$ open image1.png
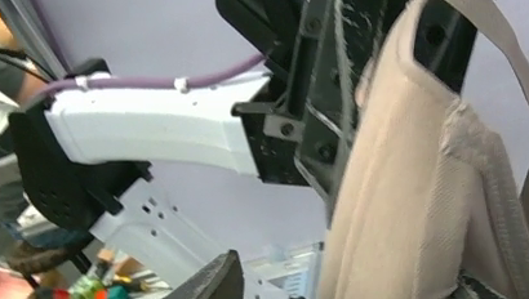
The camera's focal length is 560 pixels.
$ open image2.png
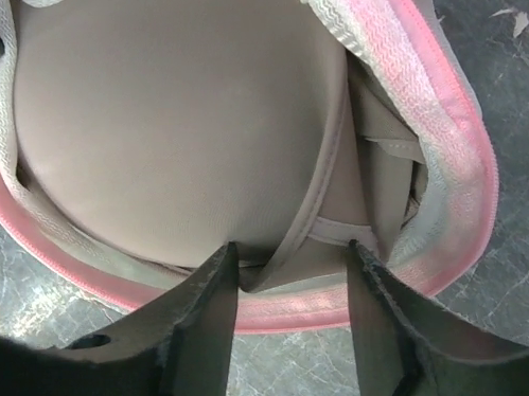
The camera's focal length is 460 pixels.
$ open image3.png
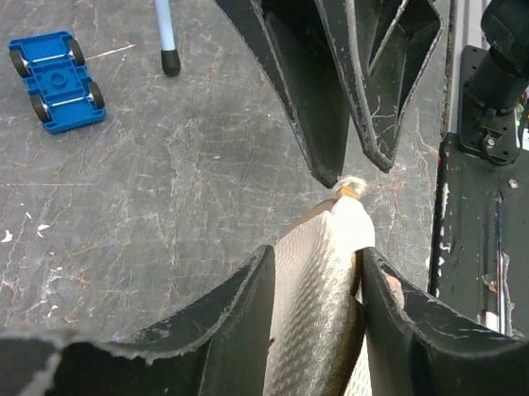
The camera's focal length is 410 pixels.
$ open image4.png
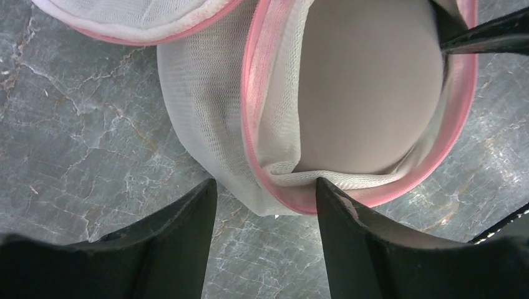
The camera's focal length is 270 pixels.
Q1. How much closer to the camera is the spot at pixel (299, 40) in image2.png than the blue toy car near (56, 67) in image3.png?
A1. 296 mm.

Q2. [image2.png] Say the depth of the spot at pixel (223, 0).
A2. 132 mm.

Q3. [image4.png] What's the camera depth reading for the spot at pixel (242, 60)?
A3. 121 mm.

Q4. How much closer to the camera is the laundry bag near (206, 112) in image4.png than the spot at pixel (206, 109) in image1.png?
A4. 249 mm.

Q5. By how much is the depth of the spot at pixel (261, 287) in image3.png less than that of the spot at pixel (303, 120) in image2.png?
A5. 24 mm.

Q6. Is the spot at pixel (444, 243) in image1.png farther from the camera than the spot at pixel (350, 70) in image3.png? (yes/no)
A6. No.

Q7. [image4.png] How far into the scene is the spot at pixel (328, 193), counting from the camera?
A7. 117 mm.

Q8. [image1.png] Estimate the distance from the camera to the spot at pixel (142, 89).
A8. 426 mm.

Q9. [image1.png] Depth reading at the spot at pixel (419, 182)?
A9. 116 mm.

